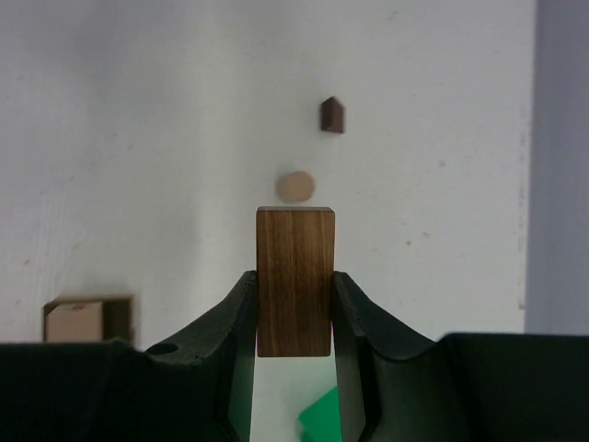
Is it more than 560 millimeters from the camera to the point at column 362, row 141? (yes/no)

no

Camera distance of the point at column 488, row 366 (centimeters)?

That's 3.3 centimeters.

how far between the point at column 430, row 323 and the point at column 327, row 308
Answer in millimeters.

Around 364 millimeters.

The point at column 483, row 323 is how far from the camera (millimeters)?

Depth: 454 millimeters.

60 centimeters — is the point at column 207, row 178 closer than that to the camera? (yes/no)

yes

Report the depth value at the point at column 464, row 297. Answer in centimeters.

Around 44.2 centimeters.

